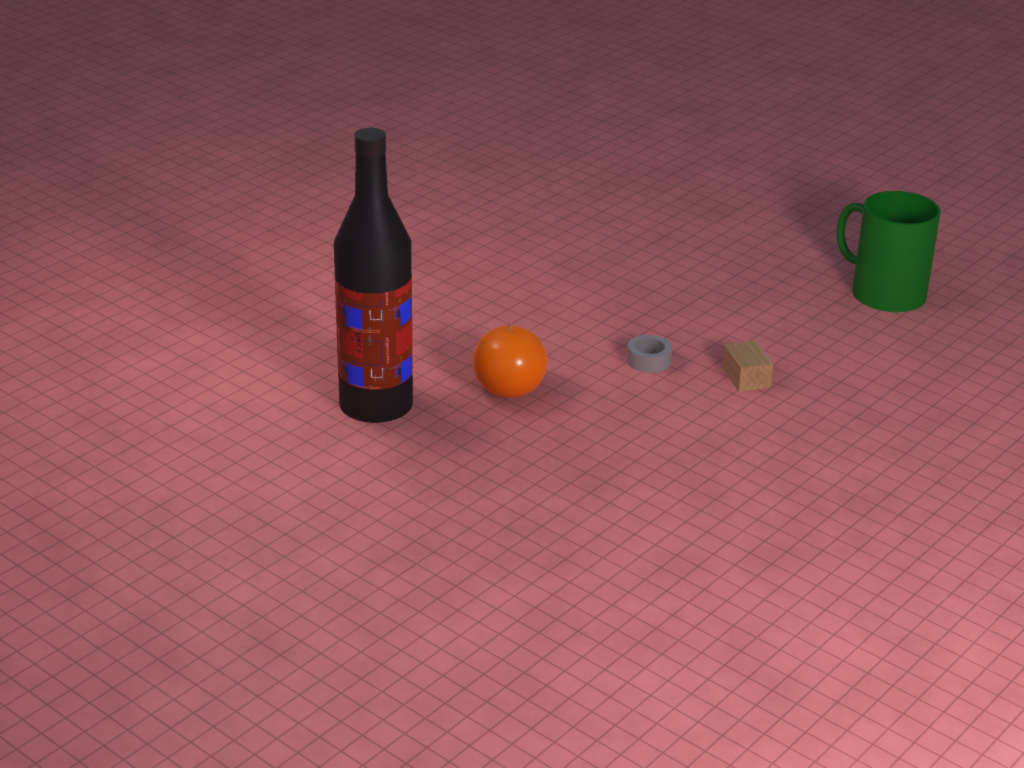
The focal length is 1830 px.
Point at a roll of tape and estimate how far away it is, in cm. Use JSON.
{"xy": [649, 353], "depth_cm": 198.3}
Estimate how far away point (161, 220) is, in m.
2.225
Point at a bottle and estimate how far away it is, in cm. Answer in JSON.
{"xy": [373, 294], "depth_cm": 177.7}
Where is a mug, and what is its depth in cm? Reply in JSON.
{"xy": [892, 249], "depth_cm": 203.1}
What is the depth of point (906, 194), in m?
2.081
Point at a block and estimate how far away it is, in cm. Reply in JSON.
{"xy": [747, 365], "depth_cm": 190.9}
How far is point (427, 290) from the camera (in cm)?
209.1
